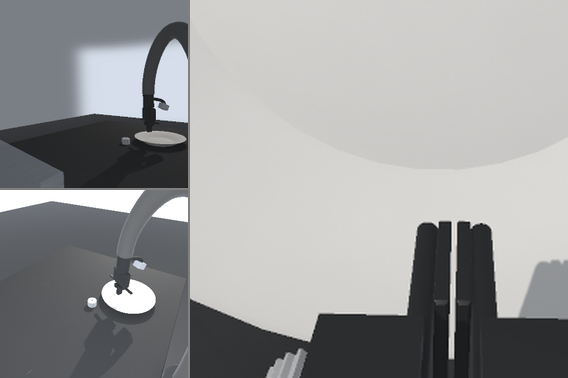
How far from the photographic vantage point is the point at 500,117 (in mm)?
150

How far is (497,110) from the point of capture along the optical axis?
0.149 m

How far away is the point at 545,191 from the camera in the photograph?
0.154 metres

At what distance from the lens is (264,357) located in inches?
8.11

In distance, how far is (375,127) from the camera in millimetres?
156

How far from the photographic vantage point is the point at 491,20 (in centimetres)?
13.8
